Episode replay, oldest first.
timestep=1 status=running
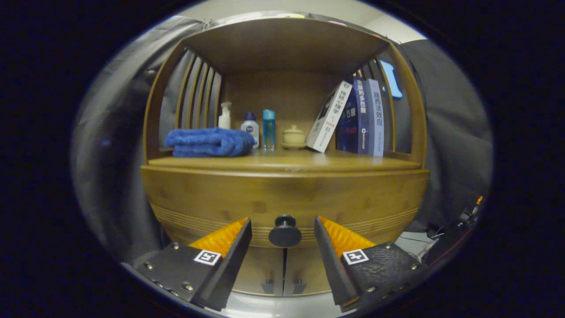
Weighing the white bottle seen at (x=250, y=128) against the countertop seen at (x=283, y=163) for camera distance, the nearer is the countertop.
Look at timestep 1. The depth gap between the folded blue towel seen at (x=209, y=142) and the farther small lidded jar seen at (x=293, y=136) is 188 mm.
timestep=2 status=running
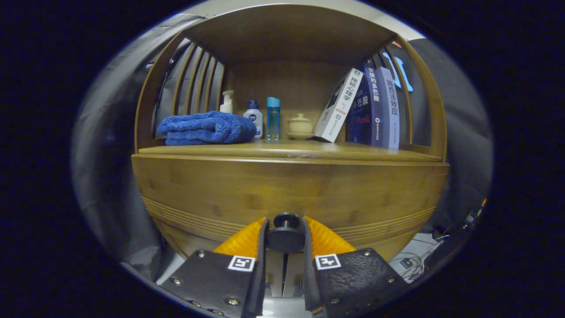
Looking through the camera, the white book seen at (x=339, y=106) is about 302 mm away.
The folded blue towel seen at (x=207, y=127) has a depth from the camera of 199 mm.
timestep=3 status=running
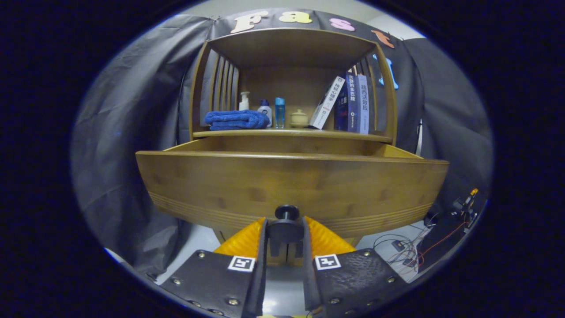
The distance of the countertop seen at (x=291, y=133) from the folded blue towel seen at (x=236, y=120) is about 166 mm.
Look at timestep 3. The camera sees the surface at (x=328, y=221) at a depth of 164 mm.
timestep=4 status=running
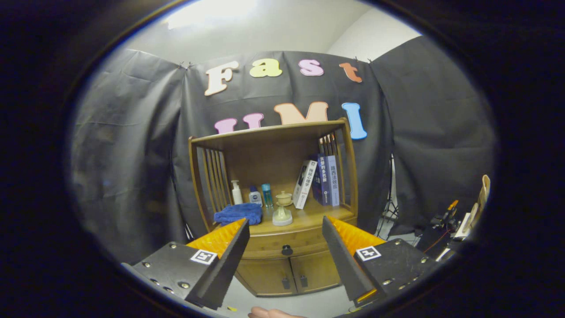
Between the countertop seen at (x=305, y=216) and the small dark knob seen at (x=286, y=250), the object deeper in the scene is the countertop.
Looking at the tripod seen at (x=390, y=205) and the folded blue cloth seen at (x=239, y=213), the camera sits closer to the folded blue cloth.
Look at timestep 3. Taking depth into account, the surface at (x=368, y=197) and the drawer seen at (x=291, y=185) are 97 mm apart.
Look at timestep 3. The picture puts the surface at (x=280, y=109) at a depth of 546 mm.
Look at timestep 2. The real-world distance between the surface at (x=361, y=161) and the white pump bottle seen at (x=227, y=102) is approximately 437 mm.
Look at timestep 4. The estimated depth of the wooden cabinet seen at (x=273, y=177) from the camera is 799 mm.
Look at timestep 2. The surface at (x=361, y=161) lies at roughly 147 mm from the camera.
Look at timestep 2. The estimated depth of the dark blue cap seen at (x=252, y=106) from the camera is 406 mm.
